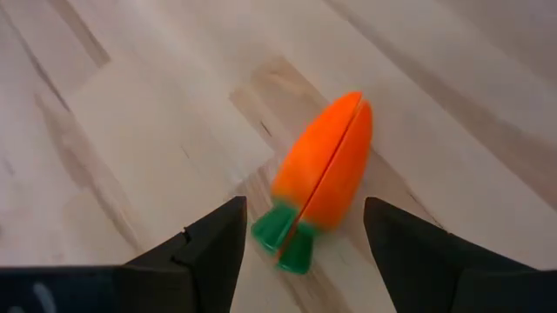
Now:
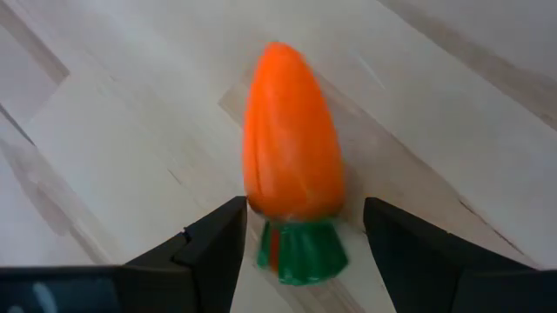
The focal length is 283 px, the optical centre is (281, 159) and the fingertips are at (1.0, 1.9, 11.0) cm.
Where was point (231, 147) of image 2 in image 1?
[237, 136]
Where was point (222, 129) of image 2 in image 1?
[228, 116]
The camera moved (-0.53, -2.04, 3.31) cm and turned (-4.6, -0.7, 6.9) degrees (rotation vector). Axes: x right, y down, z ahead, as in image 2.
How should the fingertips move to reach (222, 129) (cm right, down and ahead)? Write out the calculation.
Same point in image 1: (228, 116)
Lens distortion: small
With the camera's turn undone = (228, 116) rotated by (4.6, 0.7, -6.9) degrees = (225, 99)
Shift in y = 99 - 129 = -30 px
Pixels from centre = 99 - 159 = -60 px
Depth = (focal length * move down - pixels from centre * move ahead) / shift = (283 * (-2.04) - (-60) * 3.31) / (-30) = (-577.32 - (-198.6)) / (-30) = -378.72 / (-30) = 12.6 cm
Right of the camera = (x - centre x) * depth / focal length = (222 - 281) * 12.6 / 283 = -2.6 cm
Down from the camera = (y - centre y) * depth / focal length = (129 - 159) * 12.6 / 283 = -1.3 cm
Offset = (right, down, depth) - fingertips = (-2.6, -1.3, 12.6) - (1.0, 1.9, 11.0) = (-3.6, -3.2, 1.6) cm
Between the fingers? no
